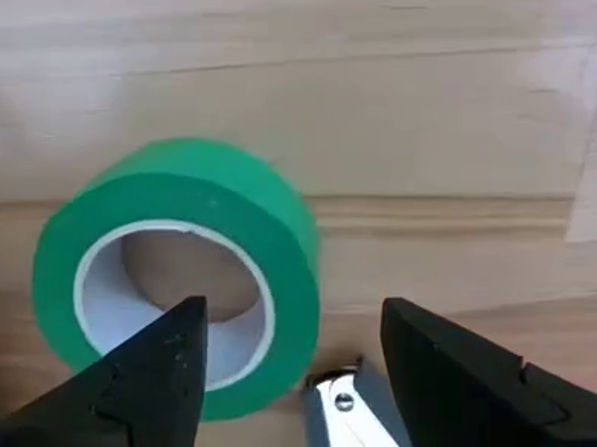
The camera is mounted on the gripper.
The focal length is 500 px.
### Compute the x-y correction (gripper frame, no approach) needed to point the gripper at the green tape roll at pixel (191, 186). I need it in centimeters.
left by 2.0 cm, up by 3.4 cm

### Quick one: depth of the green tape roll at pixel (191, 186)? I need it in centimeters.
8.8 cm

